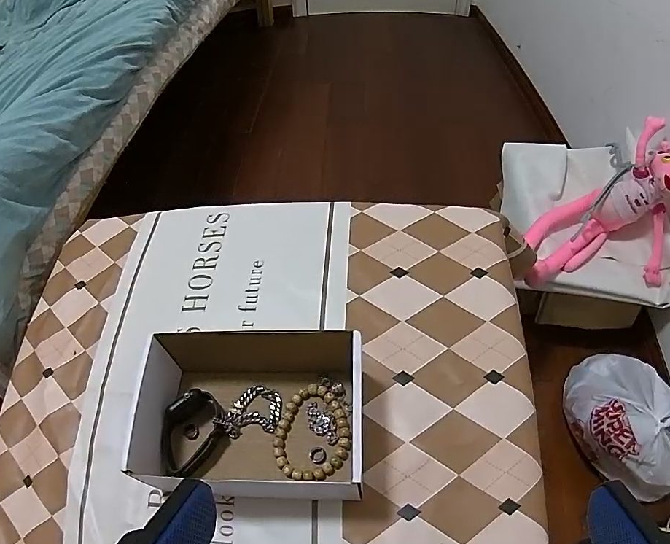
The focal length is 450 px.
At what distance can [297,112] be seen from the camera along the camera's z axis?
150.8 cm

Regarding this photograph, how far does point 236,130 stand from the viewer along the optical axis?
146.4cm

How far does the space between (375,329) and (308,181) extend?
35.50 inches

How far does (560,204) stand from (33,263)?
999mm

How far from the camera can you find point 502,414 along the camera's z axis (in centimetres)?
35.9

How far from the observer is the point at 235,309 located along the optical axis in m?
0.45

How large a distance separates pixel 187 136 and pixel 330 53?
758 millimetres

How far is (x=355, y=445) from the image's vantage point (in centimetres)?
28.7

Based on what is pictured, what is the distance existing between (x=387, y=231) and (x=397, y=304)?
0.10 m

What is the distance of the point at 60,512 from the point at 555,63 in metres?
1.62

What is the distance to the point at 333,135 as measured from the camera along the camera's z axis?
1.40m

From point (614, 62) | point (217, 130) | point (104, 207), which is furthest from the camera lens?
point (217, 130)

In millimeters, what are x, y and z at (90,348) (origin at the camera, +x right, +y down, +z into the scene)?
(-272, 71, 439)

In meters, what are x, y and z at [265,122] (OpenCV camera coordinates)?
(-0.246, -0.516, 1.482)

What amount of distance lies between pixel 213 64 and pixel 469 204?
4.520 feet

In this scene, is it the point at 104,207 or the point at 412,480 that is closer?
the point at 412,480

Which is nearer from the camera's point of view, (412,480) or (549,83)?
(412,480)

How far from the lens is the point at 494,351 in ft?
1.31

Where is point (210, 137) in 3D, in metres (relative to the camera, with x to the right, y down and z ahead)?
(-0.430, -0.467, 1.455)

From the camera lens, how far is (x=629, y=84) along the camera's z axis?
0.83 meters

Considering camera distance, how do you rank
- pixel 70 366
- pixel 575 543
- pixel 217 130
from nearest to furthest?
pixel 70 366
pixel 575 543
pixel 217 130

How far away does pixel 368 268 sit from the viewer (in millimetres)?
472
